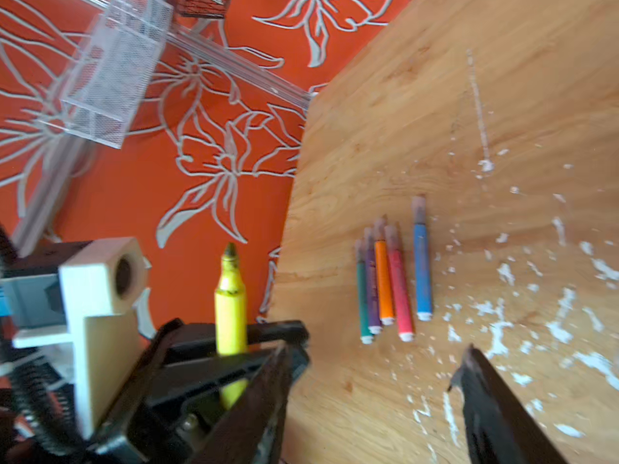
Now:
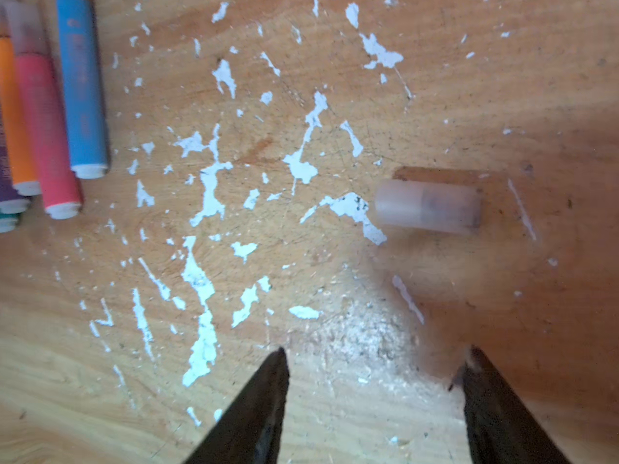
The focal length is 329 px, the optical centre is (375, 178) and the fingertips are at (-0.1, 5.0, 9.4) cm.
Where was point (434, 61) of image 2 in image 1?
out of view
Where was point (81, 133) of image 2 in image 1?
[422, 294]
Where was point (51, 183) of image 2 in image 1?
[401, 320]
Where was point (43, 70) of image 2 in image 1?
[399, 258]
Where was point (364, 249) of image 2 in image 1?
[609, 392]
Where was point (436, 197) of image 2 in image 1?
out of view
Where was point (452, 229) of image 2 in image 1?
out of view
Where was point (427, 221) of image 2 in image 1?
out of view
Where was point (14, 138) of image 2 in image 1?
[383, 293]
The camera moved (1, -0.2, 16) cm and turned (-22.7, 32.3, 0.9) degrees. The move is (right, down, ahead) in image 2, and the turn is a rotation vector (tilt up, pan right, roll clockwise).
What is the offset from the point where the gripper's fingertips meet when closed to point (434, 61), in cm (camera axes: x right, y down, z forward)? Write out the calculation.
Match in image 1: out of view, so can't triangulate
Depth by eye ≈ 12.1 cm
Right of the camera ≈ 2.2 cm
Down from the camera ≈ -4.1 cm
From the fingertips = (right, down, depth) - fingertips = (2.2, -4.1, 12.1) - (-0.1, 5.0, 9.4) = (2.3, -9.1, 2.7) cm
Is that point where the fingertips would close? no
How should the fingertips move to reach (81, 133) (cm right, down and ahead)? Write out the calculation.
Match in image 1: (422, 294)
Lens distortion: small
Corrected for the turn = (422, 294) rotated by (22.7, -32.3, -0.9) degrees = (228, 160)
Disparity in x = 228 - 81 = 147 px
Pixels from centre = 228 - 375 = -147 px
Depth = (focal length · move right - pixels from centre · move ahead) / disparity = (329 · 1 - (-147) · 16) / 147 = (329 - (-2352)) / 147 = 2681 / 147 = 18.2 cm
Right of the camera = (x - centre x) · depth / focal length = (81 - 375) · 18.2 / 329 = -16.3 cm
Down from the camera = (y - centre y) · depth / focal length = (133 - 178) · 18.2 / 329 = -2.5 cm
From the fingertips = (right, down, depth) - fingertips = (-16.3, -2.5, 18.2) - (-0.1, 5.0, 9.4) = (-16.2, -7.5, 8.8) cm
Is that point where the fingertips would close? no
